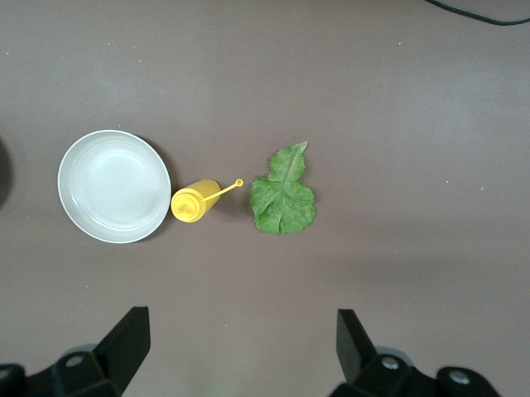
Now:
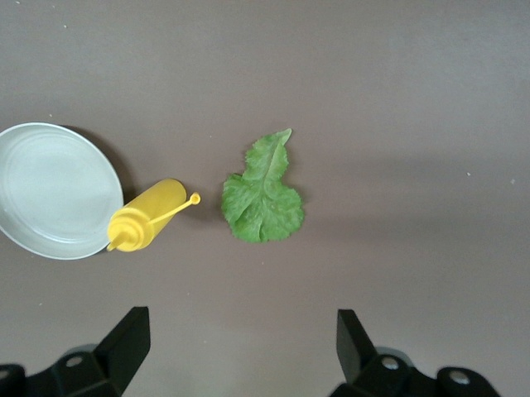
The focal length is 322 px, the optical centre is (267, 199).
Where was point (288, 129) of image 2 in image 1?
[305, 141]
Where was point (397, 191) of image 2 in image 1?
[391, 194]
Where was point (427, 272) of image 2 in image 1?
[417, 265]
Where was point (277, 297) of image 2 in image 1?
[291, 284]
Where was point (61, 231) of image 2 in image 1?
[114, 221]
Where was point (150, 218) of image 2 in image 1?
[203, 197]
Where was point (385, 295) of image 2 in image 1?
[382, 285]
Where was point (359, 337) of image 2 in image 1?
on the gripper
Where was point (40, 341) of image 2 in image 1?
[81, 321]
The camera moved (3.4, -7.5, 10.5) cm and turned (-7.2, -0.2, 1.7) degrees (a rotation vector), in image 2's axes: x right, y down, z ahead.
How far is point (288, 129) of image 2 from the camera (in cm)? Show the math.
Match in image 1: (305, 141)
Lens distortion: small
Corrected for the turn = (305, 141) rotated by (7.2, 0.2, -1.7) degrees = (305, 97)
Parallax in y = 97 − 129 = -32 px
Pixels from centre = 97 − 199 = -102 px
Depth = (focal length × move down − pixels from centre × move ahead) ÷ parallax = (322 × (-7.5) − (-102) × 10.5) ÷ (-32) = (-2415 − (-1071)) ÷ (-32) = -1344 ÷ (-32) = 42.0 cm
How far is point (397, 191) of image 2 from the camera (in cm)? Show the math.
Match in image 1: (391, 194)
Lens distortion: small
Corrected for the turn = (391, 194) rotated by (7.2, 0.2, -1.7) degrees = (393, 149)
Parallax in y = 149 − 191 = -42 px
Pixels from centre = 149 − 199 = -50 px
Depth = (focal length × move down − pixels from centre × move ahead) ÷ parallax = (322 × (-7.5) − (-50) × 10.5) ÷ (-42) = (-2415 − (-525)) ÷ (-42) = -1890 ÷ (-42) = 45.0 cm
